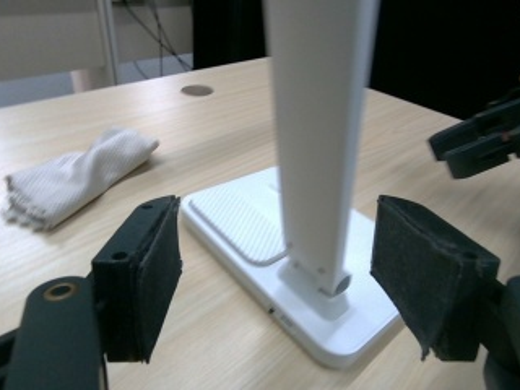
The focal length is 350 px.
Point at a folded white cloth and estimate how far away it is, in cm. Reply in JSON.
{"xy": [78, 173], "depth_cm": 30.1}
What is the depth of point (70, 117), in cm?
43.6
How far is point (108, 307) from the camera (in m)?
0.07
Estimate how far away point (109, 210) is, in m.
0.29
